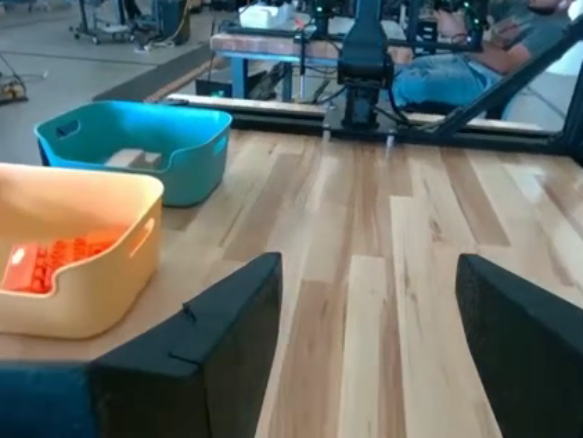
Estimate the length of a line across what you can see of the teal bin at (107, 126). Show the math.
Physical size ≈ 20.8 cm
Edge pixels: (38, 140), (225, 162)
Size in pixels = sqrt((225 - 38)^2 + (162 - 140)^2) = 188 px
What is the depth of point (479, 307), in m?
0.094
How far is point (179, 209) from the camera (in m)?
0.521
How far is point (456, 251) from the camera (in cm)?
47.9
